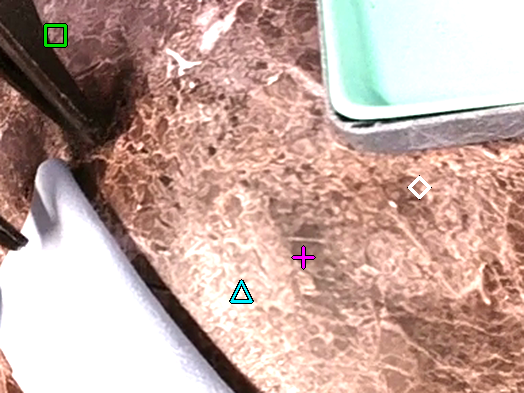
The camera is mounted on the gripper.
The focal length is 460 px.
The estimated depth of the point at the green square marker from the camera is 7.6 inches.
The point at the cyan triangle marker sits 4.6 inches from the camera.
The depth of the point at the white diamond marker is 4.1 inches.
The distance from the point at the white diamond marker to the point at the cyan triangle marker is 2.0 inches.
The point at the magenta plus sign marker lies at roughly 4.4 inches from the camera.
